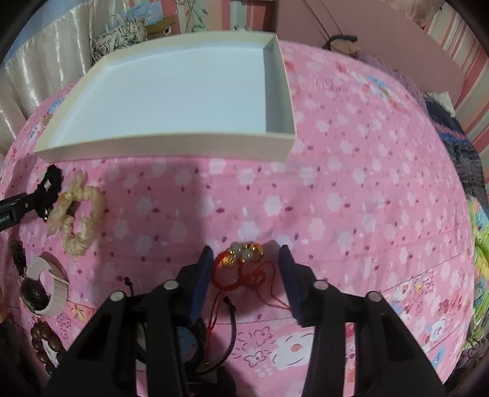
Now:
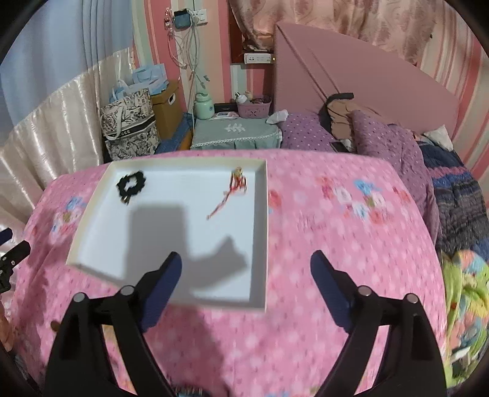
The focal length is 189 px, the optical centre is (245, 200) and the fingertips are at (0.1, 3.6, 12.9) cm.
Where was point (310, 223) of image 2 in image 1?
[329, 84]
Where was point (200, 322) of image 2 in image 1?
[191, 179]
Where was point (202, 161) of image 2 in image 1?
[204, 37]
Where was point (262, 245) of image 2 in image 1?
[281, 90]
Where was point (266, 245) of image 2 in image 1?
[288, 88]
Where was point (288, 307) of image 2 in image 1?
[321, 158]
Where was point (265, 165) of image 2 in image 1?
[275, 39]
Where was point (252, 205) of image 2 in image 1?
[262, 70]
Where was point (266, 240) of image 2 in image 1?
[286, 84]
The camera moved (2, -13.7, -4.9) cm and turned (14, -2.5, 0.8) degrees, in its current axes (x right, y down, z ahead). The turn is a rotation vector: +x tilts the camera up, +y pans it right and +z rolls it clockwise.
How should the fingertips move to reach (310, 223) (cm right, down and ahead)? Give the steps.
Match in image 1: (329, 84)
Lens distortion: too large to triangulate
Depth ≈ 27.2 cm
Right of the camera ≈ 9.8 cm
Down from the camera ≈ 3.4 cm
Offset = (right, down, depth) - fingertips = (9.8, 3.4, 27.2) - (0.1, 3.6, 12.9) = (9.7, -0.2, 14.3) cm
Between the fingers? no
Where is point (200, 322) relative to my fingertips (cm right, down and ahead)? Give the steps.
Match in image 1: (191, 179)
Lens distortion: too large to triangulate
Depth ≈ 20.0 cm
Right of the camera ≈ -5.7 cm
Down from the camera ≈ 15.7 cm
Offset = (right, down, depth) - fingertips = (-5.7, 15.7, 20.0) - (0.1, 3.6, 12.9) = (-5.8, 12.1, 7.1) cm
Between the fingers? no
